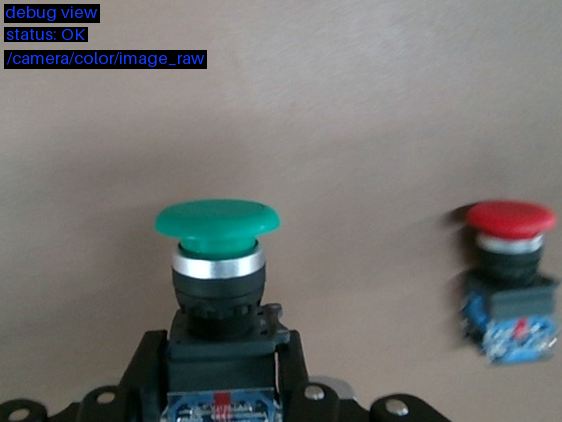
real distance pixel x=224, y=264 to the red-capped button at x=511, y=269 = 6.4 inches
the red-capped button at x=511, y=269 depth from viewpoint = 9.3 inches
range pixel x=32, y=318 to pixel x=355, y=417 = 7.5 inches
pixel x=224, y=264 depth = 5.4 inches
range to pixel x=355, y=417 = 4.7 inches
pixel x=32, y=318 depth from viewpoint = 9.4 inches
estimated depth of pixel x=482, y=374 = 10.9 inches
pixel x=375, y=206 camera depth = 9.7 inches
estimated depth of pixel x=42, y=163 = 8.8 inches
